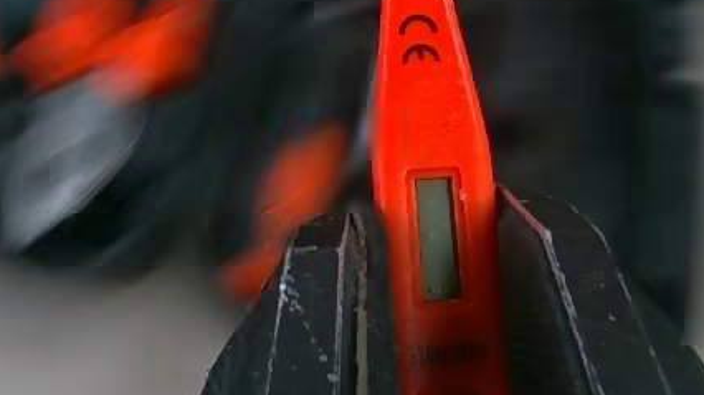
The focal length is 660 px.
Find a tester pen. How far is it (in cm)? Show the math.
Location: (423, 205)
Edge pixels: (376, 192), (495, 183)
Size in the image = sqrt((495 - 376)^2 + (192 - 183)^2) = 119 px
Actual size: about 1.7 cm
Depth = focal length * actual size / size in the image = 660 * 1.7 / 119 = 9.4 cm
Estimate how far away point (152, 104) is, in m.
0.19
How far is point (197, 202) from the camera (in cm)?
18.3
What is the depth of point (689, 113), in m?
0.20
